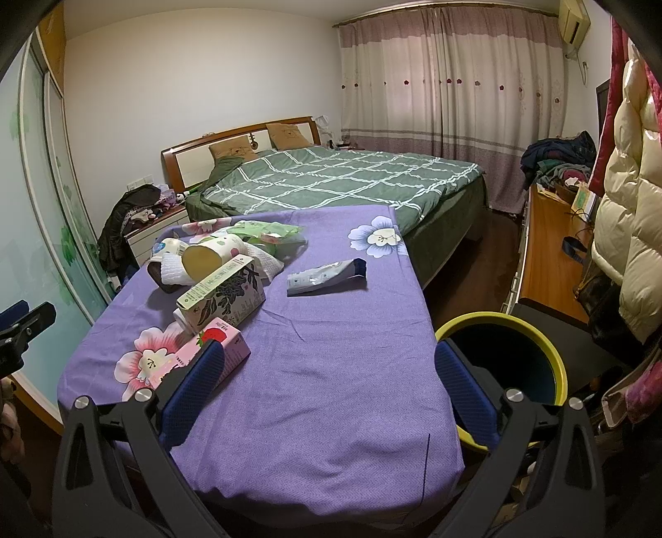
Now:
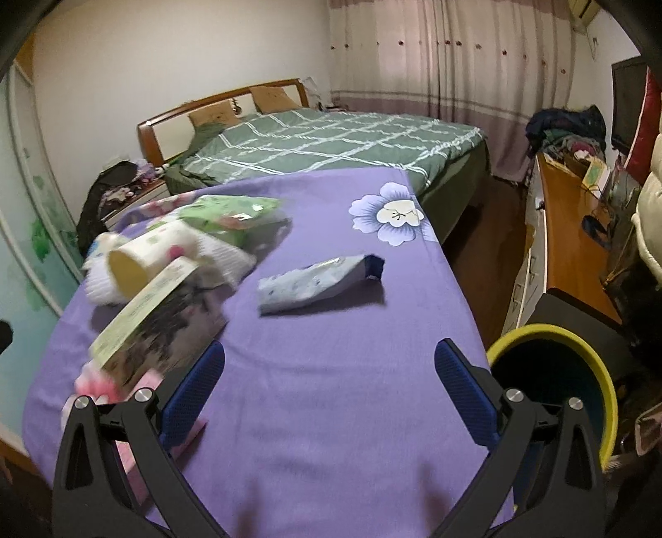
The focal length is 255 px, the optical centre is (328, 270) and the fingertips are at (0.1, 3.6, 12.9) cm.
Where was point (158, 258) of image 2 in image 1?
[225, 254]
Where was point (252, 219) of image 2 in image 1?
[282, 238]
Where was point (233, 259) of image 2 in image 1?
[270, 262]
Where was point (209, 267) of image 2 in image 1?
[258, 262]
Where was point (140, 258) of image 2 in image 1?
[216, 251]
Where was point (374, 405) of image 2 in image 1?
[357, 340]
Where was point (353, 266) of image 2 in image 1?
[347, 265]
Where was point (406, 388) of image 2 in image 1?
[378, 332]
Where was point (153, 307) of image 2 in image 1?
[226, 278]
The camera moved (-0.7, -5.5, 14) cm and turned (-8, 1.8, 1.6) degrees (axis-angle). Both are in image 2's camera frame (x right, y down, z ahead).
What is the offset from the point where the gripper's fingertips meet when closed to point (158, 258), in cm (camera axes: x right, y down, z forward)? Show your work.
Match in image 1: (225, 254)
Lens distortion: too large to triangulate
Depth by eye ≈ 18.7 cm
Right of the camera ≈ -14.8 cm
Down from the camera ≈ -1.0 cm
Offset = (right, down, depth) − fingertips = (-14.8, -1.0, 18.7) − (0.1, 3.6, 12.9) = (-14.9, -4.6, 5.8) cm
Between the fingers? no
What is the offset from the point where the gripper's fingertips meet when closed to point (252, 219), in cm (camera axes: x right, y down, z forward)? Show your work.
Match in image 1: (282, 238)
Lens distortion: too large to triangulate
Depth by eye ≈ 27.6 cm
Right of the camera ≈ -8.6 cm
Down from the camera ≈ -5.8 cm
Offset = (right, down, depth) − fingertips = (-8.6, -5.8, 27.6) − (0.1, 3.6, 12.9) = (-8.7, -9.4, 14.7) cm
Between the fingers? no
